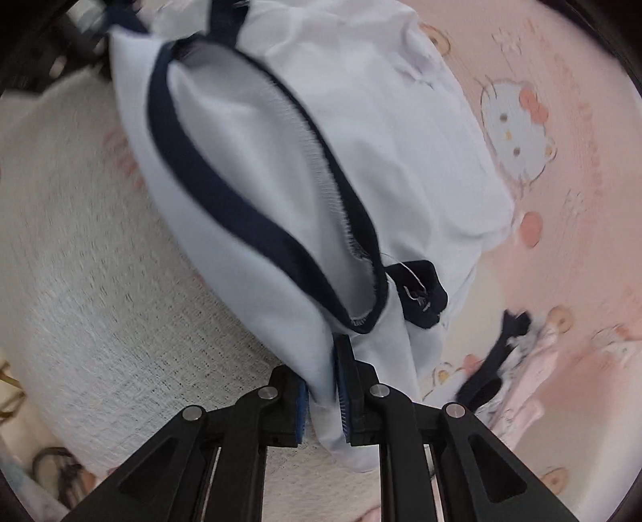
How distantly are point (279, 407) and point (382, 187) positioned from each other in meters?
0.115

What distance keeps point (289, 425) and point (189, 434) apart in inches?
1.15

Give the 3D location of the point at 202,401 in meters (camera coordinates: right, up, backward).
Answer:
(-0.055, -0.060, -0.095)

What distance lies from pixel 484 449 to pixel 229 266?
95 mm

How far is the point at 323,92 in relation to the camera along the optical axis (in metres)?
0.111

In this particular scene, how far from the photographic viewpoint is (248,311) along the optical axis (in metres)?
0.081

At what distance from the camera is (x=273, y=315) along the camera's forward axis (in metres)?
0.082

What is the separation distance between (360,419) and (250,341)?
0.065 meters

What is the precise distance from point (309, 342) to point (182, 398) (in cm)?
6.8

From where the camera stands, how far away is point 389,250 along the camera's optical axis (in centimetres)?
13.3

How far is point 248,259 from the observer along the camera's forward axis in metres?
0.077

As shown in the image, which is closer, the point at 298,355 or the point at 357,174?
the point at 298,355

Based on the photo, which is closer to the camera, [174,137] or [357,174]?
[174,137]

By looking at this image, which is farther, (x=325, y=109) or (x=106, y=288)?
(x=325, y=109)

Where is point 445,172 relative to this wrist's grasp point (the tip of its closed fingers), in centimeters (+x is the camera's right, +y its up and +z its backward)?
(9.2, 11.1, -2.5)

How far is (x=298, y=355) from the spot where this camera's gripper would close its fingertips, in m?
0.046

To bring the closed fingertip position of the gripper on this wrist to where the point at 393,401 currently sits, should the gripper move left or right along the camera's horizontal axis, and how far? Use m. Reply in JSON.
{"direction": "right", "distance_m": 0.021}

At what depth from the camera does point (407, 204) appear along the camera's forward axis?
131mm

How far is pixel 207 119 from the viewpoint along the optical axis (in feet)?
0.243

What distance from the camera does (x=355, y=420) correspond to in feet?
0.205

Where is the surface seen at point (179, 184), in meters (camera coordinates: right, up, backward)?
(-0.046, 0.029, -0.068)

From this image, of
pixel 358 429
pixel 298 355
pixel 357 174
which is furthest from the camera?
pixel 357 174

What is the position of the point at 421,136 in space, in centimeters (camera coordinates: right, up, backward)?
(7.1, 9.6, -14.4)

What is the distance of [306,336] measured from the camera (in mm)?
87

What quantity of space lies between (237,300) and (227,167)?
0.048 meters

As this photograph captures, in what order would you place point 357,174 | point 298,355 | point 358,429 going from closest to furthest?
point 358,429 → point 298,355 → point 357,174
